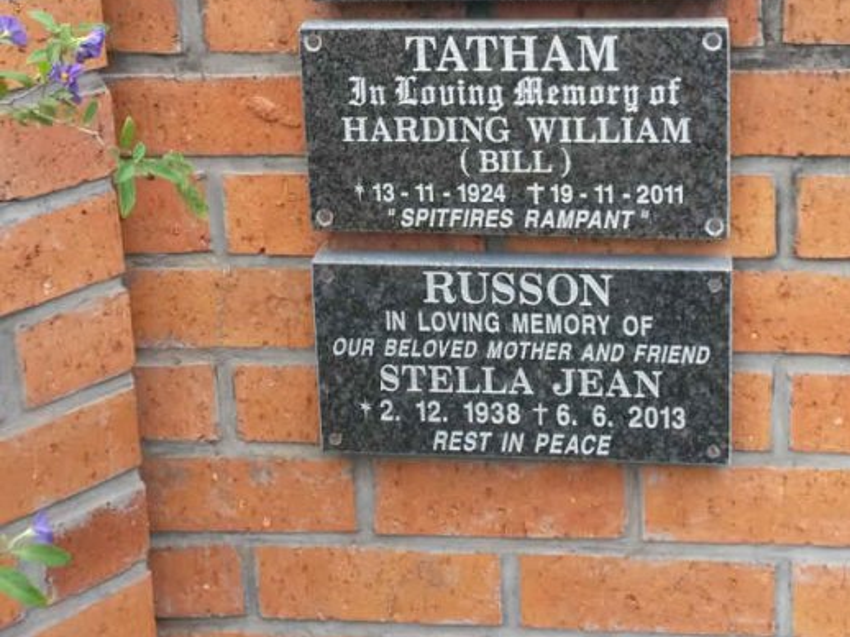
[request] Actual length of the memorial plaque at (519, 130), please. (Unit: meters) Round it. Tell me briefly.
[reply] It measures roughly 0.3 m.
